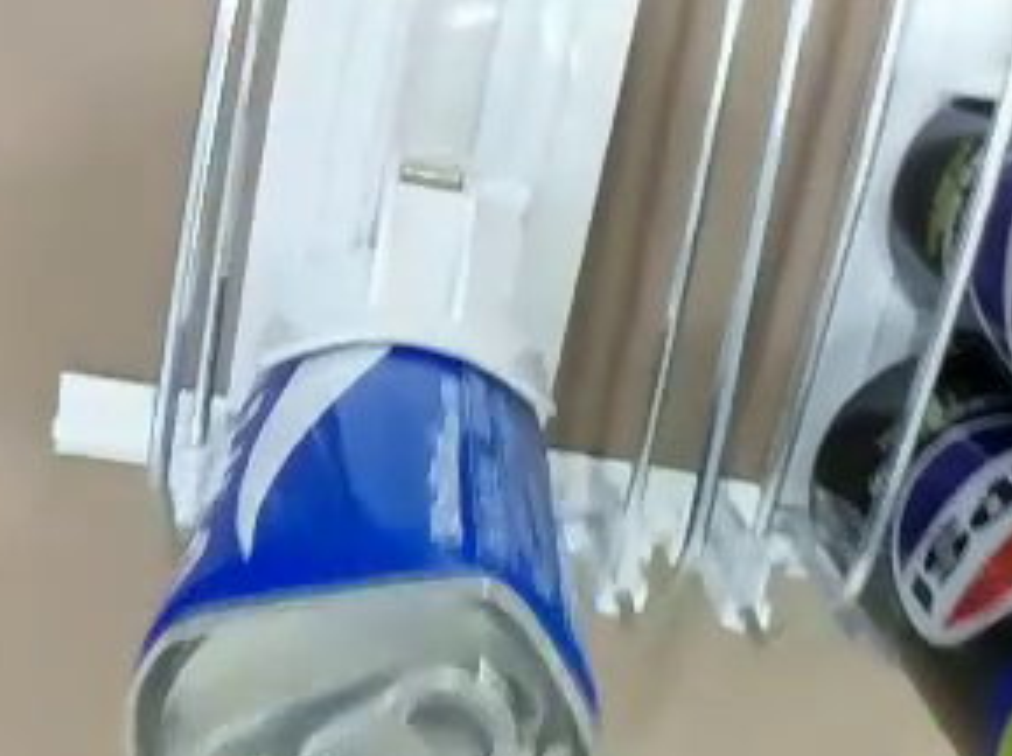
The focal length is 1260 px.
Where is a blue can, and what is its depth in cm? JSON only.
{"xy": [369, 645], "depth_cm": 12.5}
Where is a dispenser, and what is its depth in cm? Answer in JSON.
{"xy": [481, 12], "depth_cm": 22.4}
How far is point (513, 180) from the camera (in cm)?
23.6
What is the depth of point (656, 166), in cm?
24.1
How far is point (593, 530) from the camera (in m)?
0.269
